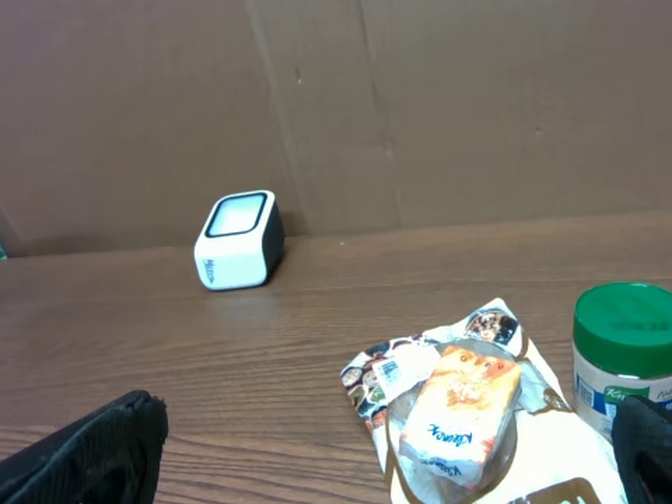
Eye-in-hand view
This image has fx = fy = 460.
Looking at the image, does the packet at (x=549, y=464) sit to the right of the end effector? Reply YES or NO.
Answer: YES
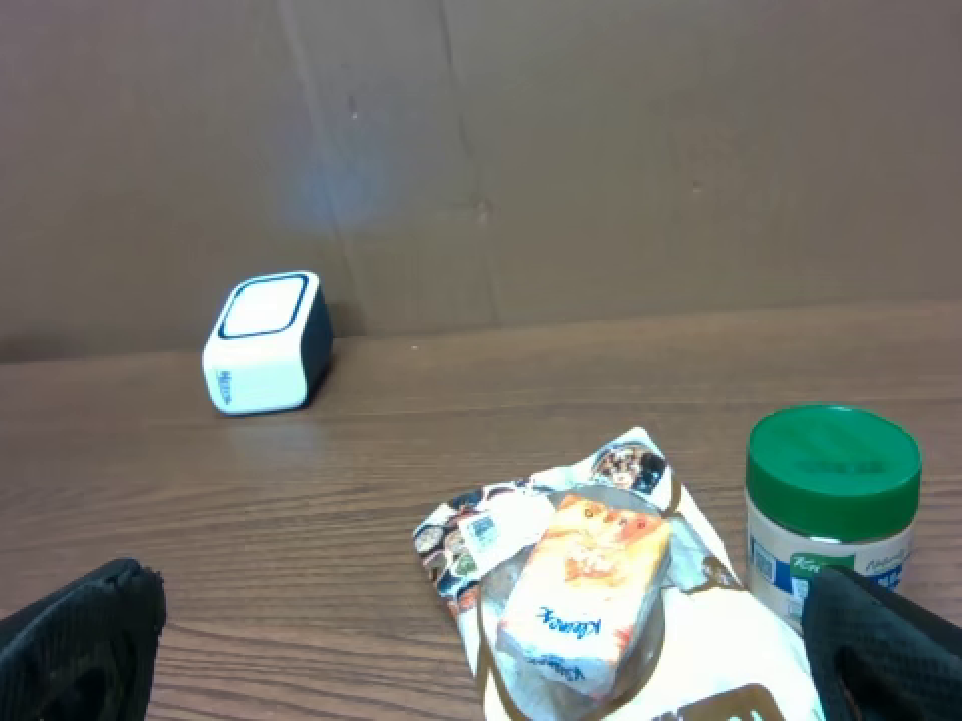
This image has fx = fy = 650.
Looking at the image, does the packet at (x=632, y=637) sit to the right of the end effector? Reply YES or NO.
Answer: YES
